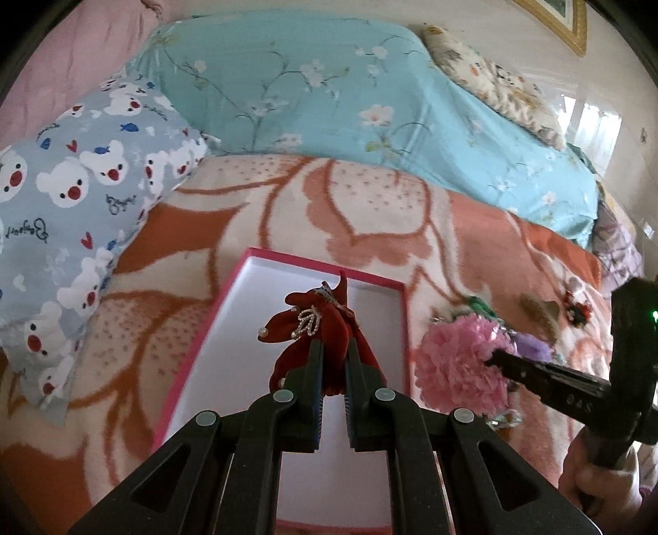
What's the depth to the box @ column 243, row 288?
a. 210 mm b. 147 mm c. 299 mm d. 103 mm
c
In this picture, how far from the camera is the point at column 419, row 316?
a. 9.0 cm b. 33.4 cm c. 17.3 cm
b
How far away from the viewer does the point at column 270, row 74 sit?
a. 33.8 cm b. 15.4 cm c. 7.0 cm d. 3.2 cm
a
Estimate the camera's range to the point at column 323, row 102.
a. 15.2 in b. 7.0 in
a
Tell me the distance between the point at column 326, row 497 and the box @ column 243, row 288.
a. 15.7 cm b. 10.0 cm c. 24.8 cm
c
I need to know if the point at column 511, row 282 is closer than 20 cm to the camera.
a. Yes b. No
b
